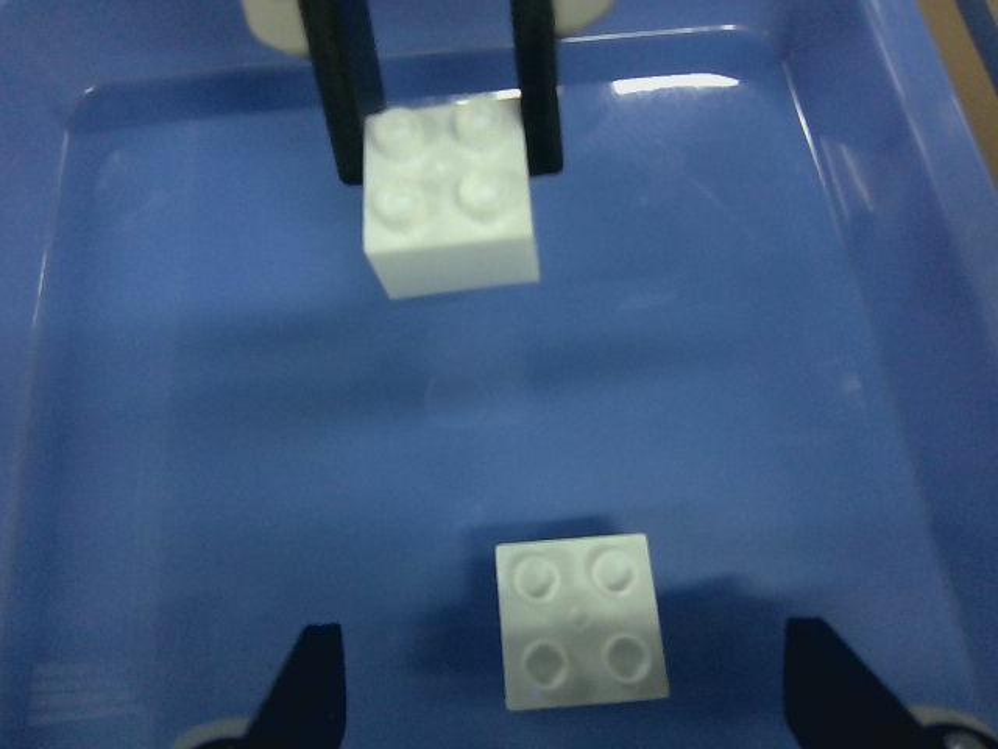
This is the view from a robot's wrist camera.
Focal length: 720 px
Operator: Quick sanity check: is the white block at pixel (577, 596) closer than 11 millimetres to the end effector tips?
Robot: no
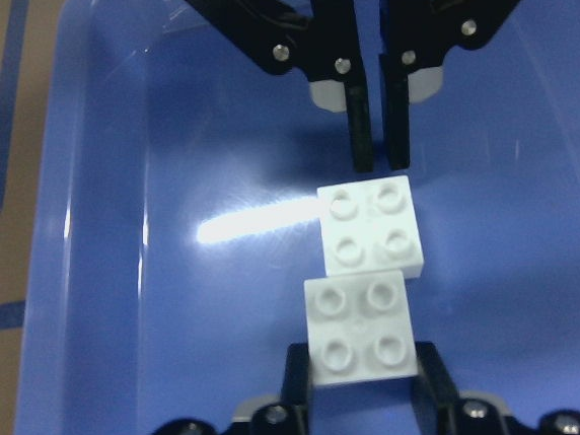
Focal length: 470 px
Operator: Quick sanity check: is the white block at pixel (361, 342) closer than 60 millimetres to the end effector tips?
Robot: yes
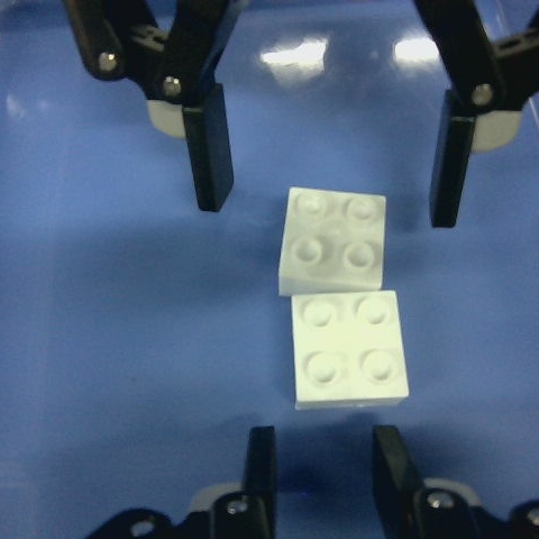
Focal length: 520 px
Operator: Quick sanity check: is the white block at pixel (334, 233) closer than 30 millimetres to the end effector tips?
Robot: no
